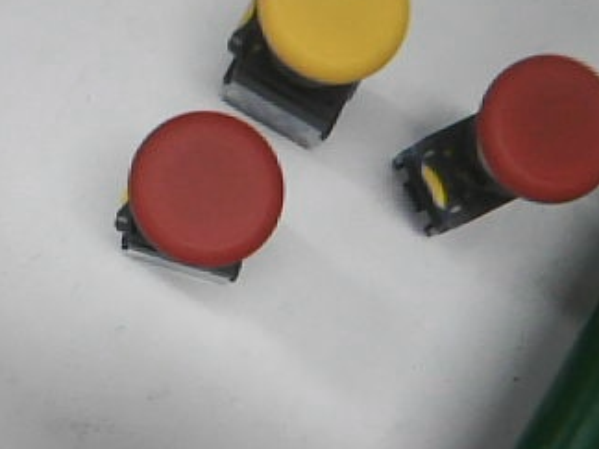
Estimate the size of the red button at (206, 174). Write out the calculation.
Actual size ≈ 3.7 cm
Edges: (206, 111), (206, 265)
Size in the image = 265 - 111 = 154 px
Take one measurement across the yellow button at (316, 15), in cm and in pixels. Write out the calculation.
Actual size ≈ 3.7 cm
Edges: (259, 15), (407, 15)
Size in the image = 407 - 259 = 148 px
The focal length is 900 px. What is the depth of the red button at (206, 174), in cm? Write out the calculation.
Depth = focal length * actual size / size in the image = 900 * 3.7 / 154 = 21.6 cm
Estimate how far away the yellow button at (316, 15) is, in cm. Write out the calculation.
Depth = focal length * actual size / size in the image = 900 * 3.7 / 148 = 22.5 cm
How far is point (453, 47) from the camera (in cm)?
30.7
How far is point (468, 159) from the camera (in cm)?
25.4
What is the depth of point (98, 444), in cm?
29.0
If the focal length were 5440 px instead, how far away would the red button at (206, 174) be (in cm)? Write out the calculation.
Depth = focal length * actual size / size in the image = 5440 * 3.7 / 154 = 130.7 cm
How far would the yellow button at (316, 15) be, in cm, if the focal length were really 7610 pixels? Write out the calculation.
Depth = focal length * actual size / size in the image = 7610 * 3.7 / 148 = 190.2 cm
